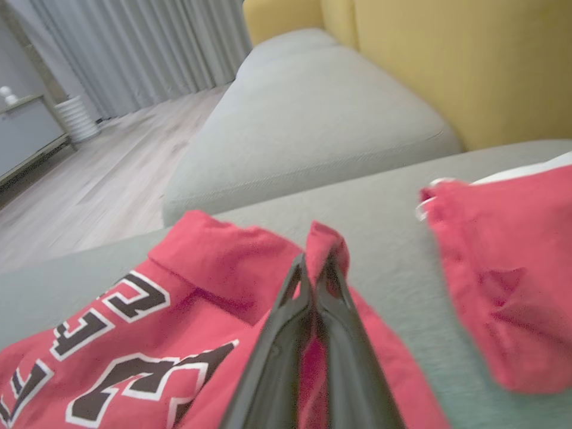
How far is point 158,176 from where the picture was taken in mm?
1639

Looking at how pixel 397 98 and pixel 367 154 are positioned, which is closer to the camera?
pixel 367 154

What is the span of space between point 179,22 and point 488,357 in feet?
12.155

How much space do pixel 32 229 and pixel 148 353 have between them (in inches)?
72.59

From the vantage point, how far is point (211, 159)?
22.92 inches

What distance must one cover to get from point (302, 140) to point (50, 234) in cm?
145.7

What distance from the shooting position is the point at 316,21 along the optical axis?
227.2cm

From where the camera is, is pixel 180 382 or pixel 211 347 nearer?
pixel 180 382

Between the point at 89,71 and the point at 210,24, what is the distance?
137.3 cm

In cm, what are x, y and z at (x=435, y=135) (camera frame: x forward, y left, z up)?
(49.0, -25.3, 13.4)

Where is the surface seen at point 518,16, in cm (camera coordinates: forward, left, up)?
(35.3, -29.1, 25.0)

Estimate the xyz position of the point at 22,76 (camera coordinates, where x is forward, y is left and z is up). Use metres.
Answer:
(2.678, 2.240, 1.172)

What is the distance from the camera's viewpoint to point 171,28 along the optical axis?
3.103 metres

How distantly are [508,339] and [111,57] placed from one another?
400.4cm

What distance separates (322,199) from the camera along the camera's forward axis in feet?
1.107

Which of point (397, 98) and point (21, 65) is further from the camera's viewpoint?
point (21, 65)

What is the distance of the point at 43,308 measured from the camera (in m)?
0.305

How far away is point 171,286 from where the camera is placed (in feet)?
0.535

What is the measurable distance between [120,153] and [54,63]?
169.7 centimetres

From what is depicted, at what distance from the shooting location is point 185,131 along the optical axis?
222.0cm

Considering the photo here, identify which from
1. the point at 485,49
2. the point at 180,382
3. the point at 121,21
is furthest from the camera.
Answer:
the point at 121,21

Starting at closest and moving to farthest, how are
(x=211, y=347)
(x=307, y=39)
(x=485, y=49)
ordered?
(x=211, y=347)
(x=485, y=49)
(x=307, y=39)

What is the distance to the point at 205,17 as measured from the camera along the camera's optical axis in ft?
9.992
